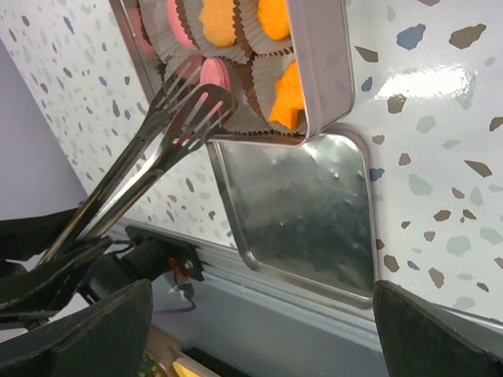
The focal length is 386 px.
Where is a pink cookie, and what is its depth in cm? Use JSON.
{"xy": [217, 73], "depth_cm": 28.9}
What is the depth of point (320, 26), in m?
0.235
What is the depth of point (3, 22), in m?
0.585
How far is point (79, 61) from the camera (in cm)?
50.4
